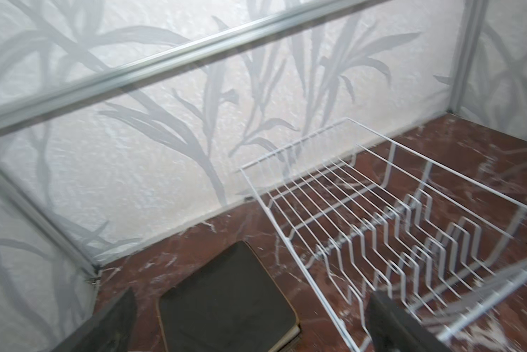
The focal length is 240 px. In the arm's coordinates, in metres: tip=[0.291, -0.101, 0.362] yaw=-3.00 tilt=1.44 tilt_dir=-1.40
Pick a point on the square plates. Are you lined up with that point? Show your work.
Square plates: pixel (224, 318)
Where the gripper would land if lowered straight down: below the image
Error right in the image: about -0.114 m
Error up in the image: about 0.155 m
Image right, in the arm's axes = (cos(yaw), sin(yaw)) = (cos(-3.00), sin(-3.00)) = (-0.990, -0.141)
Image up, in the arm's axes = (-sin(yaw), cos(yaw)) = (0.141, -0.990)
Move = error right * image right + error up * image up = -0.114 * (-0.990, -0.141) + 0.155 * (0.141, -0.990) = (0.135, -0.137) m
Target = tip + move = (0.291, -0.101) + (0.135, -0.137) = (0.426, -0.238) m
Distance to move = sqrt(0.135^2 + (-0.137)^2) = 0.192 m
Lined up (within 0.02 m)? 0.192 >= 0.02, so no
